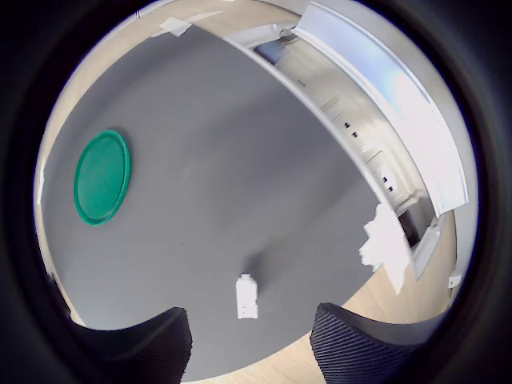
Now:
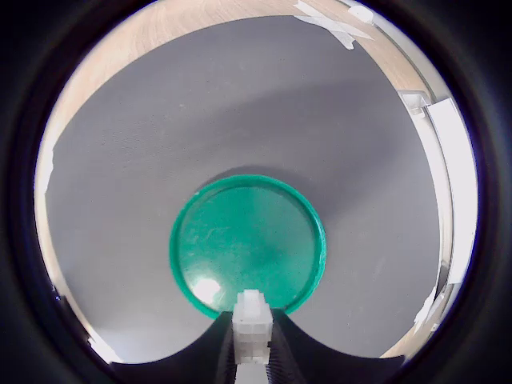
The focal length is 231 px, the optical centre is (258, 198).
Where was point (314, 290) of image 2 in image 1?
[129, 192]
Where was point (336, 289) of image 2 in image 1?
[145, 189]
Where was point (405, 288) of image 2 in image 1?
[261, 192]
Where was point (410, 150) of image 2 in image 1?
[222, 66]
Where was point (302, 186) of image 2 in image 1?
[120, 127]
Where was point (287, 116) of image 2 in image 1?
[120, 98]
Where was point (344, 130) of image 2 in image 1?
[150, 86]
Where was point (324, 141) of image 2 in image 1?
[135, 99]
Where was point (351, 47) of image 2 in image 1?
[182, 32]
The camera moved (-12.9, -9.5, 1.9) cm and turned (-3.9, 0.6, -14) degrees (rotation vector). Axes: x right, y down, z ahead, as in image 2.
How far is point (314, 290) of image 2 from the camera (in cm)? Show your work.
In image 1: (129, 192)
Lens distortion: too large to triangulate
Depth ≈ 12.4 cm
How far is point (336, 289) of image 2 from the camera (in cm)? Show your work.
In image 1: (145, 189)
Lens distortion: too large to triangulate
Depth ≈ 12.6 cm
